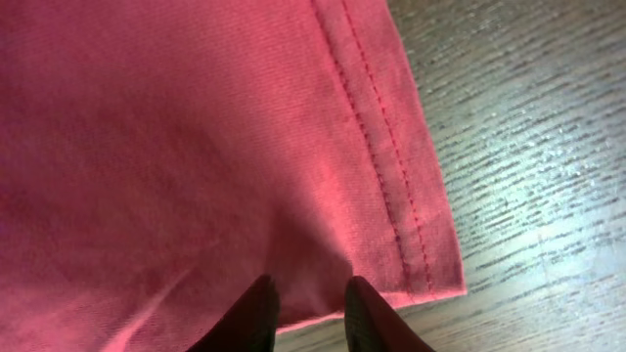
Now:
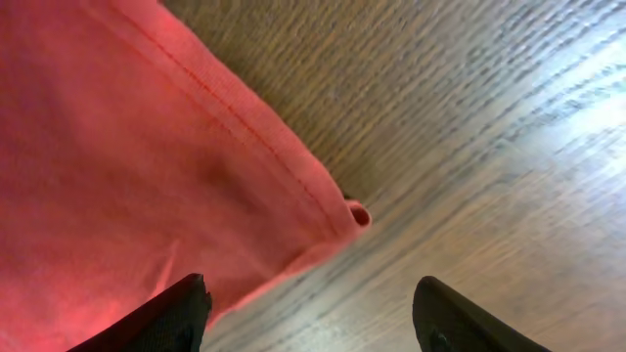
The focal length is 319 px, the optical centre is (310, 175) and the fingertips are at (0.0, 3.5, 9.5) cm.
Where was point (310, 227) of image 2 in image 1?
[385, 272]
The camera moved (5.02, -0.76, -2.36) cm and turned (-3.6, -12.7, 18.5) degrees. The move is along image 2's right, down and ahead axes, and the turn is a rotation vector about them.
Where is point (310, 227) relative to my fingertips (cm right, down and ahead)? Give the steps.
Same point in image 1: (385, 272)
Lens distortion: small
Without the rotation = (385, 272) rotated by (3.6, 12.7, -18.5) degrees = (489, 216)
Disparity in x = 489 - 310 = 179 px
Pixels from centre = 489 - 310 = 179 px
Depth = (focal length · move right - pixels from centre · move ahead) / disparity = (319 · 5.02 - 179 · (-2.36)) / 179 = (1601.38 - (-422.44)) / 179 = 2023.82 / 179 = 11.3 cm
Right of the camera = (x - centre x) · depth / focal length = (310 - 310) · 11.3 / 319 = 0.0 cm
Down from the camera = (y - centre y) · depth / focal length = (227 - 175) · 11.3 / 319 = 1.8 cm
From the fingertips = (right, down, depth) - fingertips = (0.0, 1.8, 11.3) - (0.0, 3.5, 9.5) = (0.0, -1.7, 1.8) cm
Between the fingers? no
